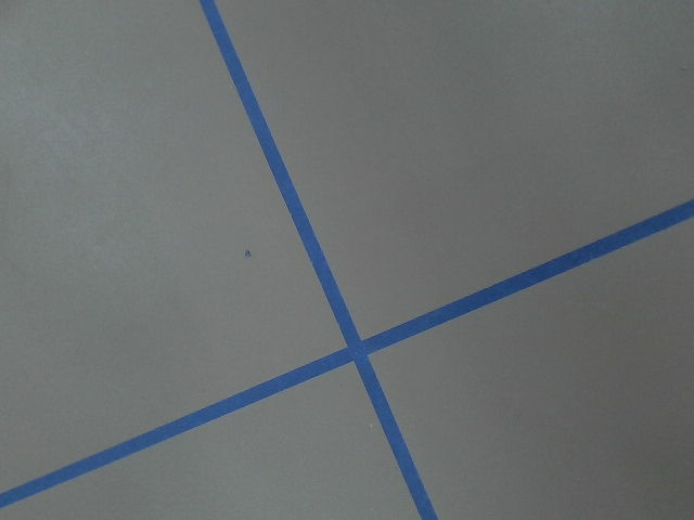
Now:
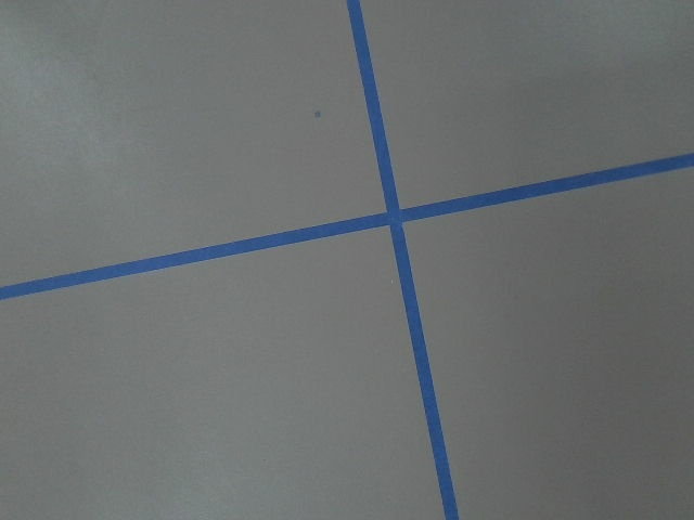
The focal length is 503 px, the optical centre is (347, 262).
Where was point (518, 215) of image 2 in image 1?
[499, 319]
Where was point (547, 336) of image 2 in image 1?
[567, 455]
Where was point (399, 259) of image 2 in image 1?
[374, 397]
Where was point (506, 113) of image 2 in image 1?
[456, 205]
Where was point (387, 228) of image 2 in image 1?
[352, 364]
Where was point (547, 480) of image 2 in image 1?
out of view
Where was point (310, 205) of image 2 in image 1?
[262, 356]
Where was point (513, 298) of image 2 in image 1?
[516, 417]
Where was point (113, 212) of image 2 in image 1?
[61, 406]
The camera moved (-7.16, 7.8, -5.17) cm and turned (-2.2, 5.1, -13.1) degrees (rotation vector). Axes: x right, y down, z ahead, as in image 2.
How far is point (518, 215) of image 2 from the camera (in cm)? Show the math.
In image 1: (499, 319)
Lens distortion: small
Corrected for the turn = (499, 319) rotated by (2.2, -5.1, 13.1) degrees = (437, 326)
Disparity in y = 326 - 215 = 111 px
Pixels from centre = 326 - 262 = 64 px
Depth = (focal length × move down - pixels from centre × move ahead) / disparity = (503 × 7.8 - 64 × (-5.17)) / 111 = (3923.4 - (-330.88)) / 111 = 4254.28 / 111 = 38.3 cm
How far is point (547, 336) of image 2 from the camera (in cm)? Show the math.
In image 1: (567, 455)
Lens distortion: small
Corrected for the turn = (567, 455) rotated by (2.2, -5.1, 13.1) degrees = (469, 466)
Disparity in y = 466 - 336 = 130 px
Pixels from centre = 466 - 262 = 204 px
Depth = (focal length × move down - pixels from centre × move ahead) / disparity = (503 × 7.8 - 204 × (-5.17)) / 130 = (3923.4 - (-1054.68)) / 130 = 4978.08 / 130 = 38.3 cm
